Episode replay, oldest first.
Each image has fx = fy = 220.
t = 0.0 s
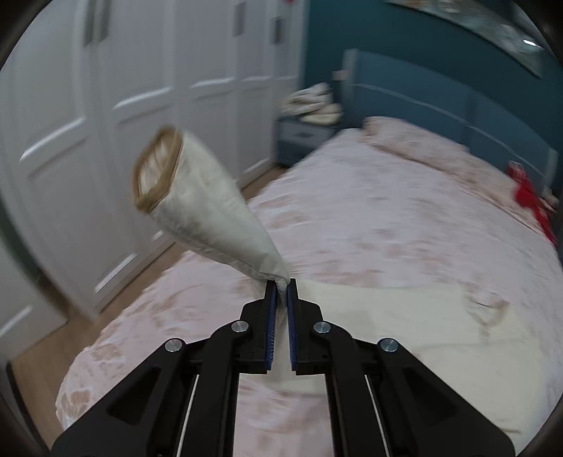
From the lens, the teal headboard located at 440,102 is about 99.0 centimeters away.
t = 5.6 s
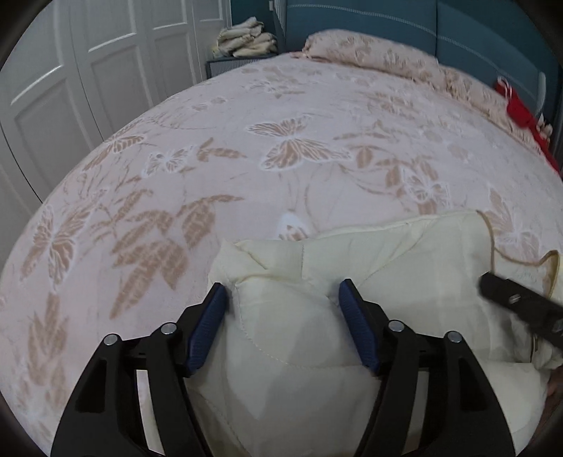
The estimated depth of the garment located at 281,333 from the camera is 10.7 centimeters.
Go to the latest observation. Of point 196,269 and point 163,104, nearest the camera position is point 196,269.
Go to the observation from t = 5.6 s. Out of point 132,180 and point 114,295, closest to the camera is point 114,295.
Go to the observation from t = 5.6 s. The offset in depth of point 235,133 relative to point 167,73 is -57.9 centimeters.
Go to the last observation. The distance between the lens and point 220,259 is 13.7 centimeters.
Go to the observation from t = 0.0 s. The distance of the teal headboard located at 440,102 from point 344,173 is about 106.8 centimeters.
